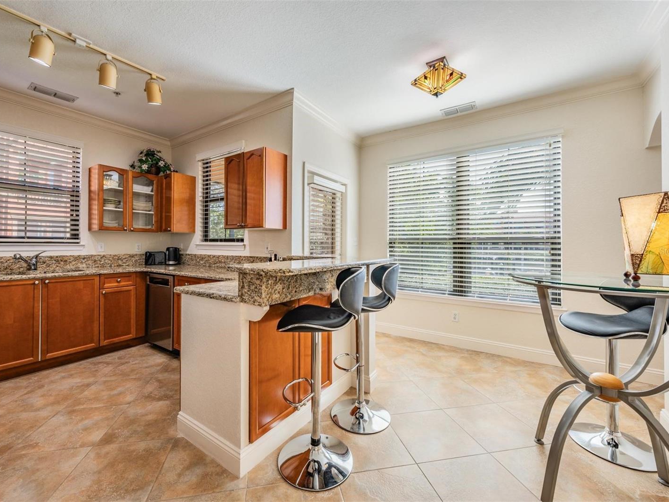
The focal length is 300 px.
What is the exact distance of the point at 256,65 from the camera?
2.63m

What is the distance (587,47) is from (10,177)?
5481mm

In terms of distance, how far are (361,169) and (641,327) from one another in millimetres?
3420

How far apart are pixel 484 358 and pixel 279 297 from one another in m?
2.67

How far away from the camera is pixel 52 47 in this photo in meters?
2.01

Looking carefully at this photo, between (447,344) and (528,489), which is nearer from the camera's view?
(528,489)

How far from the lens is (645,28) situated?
222cm

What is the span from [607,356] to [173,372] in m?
3.41

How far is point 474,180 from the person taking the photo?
357 centimetres

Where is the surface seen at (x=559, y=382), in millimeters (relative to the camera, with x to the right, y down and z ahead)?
(1978, 1164, 2699)

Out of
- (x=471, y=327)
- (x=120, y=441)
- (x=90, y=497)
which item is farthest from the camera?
(x=471, y=327)

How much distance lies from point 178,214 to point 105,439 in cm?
271

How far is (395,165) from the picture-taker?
13.5 ft

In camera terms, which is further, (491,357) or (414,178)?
(414,178)

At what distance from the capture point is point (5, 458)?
1653 millimetres

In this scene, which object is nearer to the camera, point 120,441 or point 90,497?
point 90,497

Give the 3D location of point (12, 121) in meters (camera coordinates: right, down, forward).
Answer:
(-3.37, -1.35, 2.99)

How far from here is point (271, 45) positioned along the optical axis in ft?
7.78

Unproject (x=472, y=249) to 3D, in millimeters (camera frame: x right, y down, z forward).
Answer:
(1636, -14, 3594)

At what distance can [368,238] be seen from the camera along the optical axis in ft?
14.2

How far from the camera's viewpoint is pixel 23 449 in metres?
1.73

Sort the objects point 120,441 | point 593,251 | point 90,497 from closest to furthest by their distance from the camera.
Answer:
point 90,497 < point 120,441 < point 593,251

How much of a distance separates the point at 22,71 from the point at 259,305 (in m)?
3.28
